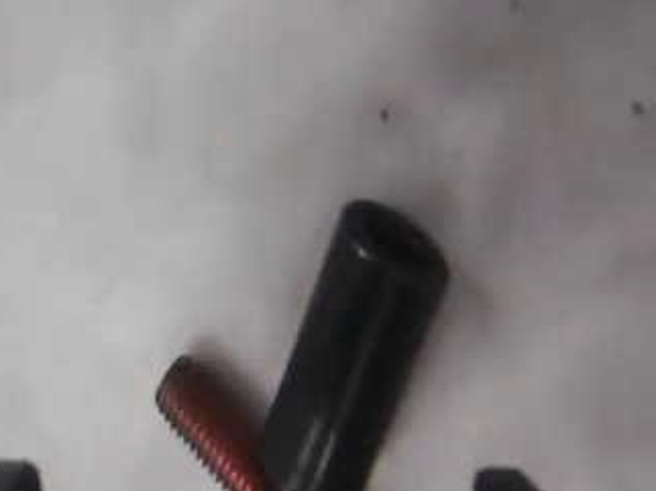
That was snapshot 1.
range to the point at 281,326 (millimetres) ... 167
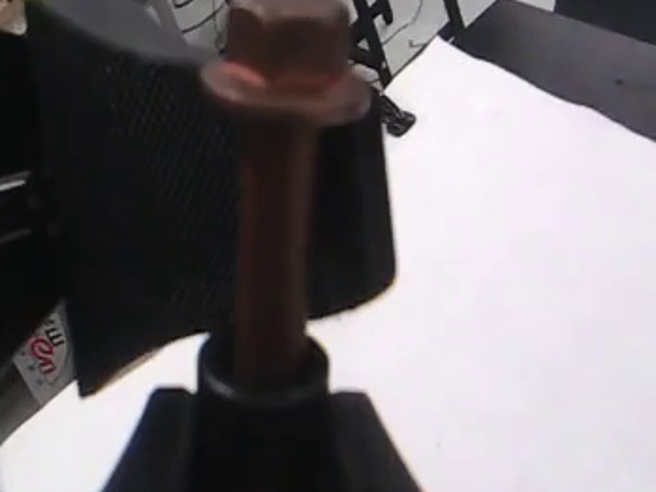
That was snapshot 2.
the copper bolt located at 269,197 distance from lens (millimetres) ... 92
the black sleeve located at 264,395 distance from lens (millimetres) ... 101
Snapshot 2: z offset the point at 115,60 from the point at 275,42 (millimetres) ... 55
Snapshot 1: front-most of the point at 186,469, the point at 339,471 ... point at 339,471
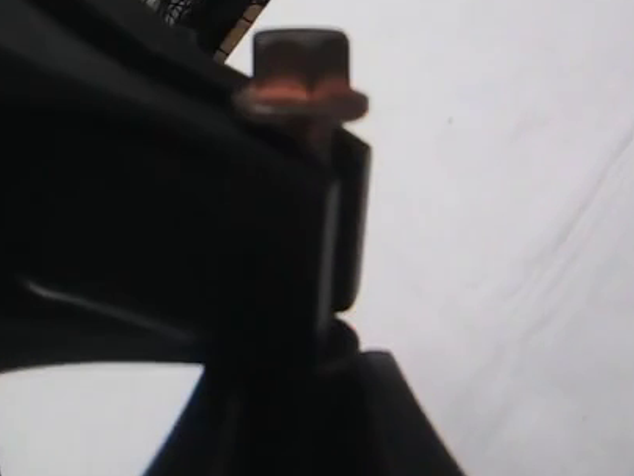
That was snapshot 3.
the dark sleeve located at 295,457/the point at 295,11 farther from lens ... point at 295,11
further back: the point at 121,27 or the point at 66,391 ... point at 66,391
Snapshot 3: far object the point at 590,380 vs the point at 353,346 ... point at 590,380
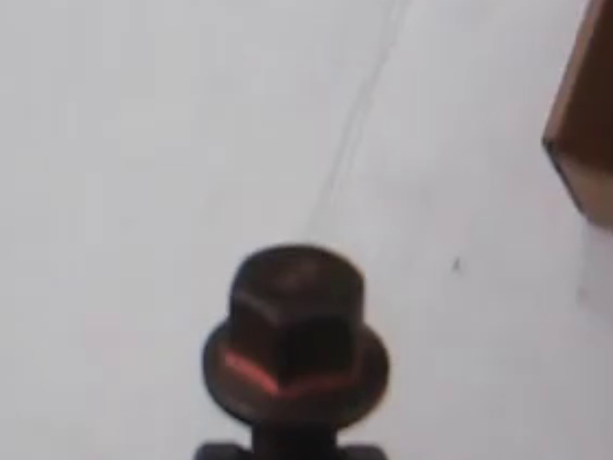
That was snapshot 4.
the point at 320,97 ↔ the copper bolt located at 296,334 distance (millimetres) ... 359
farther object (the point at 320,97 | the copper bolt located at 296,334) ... point at 320,97
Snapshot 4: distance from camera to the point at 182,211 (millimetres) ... 467
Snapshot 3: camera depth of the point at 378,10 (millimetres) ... 518
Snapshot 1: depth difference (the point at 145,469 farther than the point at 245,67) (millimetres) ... 38
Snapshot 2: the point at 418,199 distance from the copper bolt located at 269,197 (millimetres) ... 492
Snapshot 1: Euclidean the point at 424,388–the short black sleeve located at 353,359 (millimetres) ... 18
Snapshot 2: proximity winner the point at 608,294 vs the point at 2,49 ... point at 2,49
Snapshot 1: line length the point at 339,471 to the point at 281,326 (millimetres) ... 25
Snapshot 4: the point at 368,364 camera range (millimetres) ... 101
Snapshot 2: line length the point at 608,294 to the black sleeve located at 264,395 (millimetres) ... 394
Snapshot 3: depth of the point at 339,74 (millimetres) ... 99
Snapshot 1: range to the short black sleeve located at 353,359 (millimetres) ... 150
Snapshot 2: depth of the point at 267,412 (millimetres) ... 100
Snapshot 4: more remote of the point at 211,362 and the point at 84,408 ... point at 84,408
